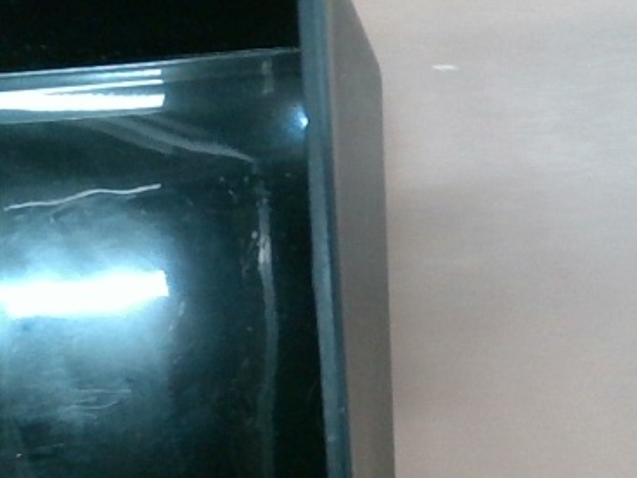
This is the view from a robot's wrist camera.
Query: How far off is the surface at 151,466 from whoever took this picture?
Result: 0.258 m
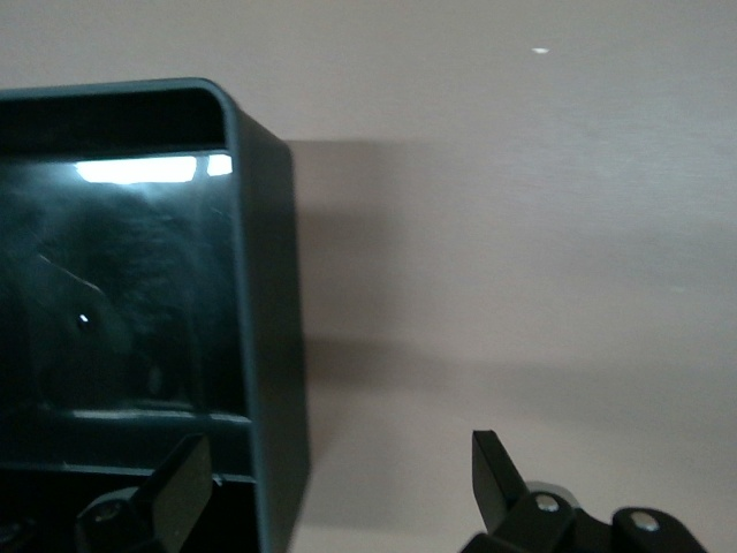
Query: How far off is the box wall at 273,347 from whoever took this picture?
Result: 0.208 m
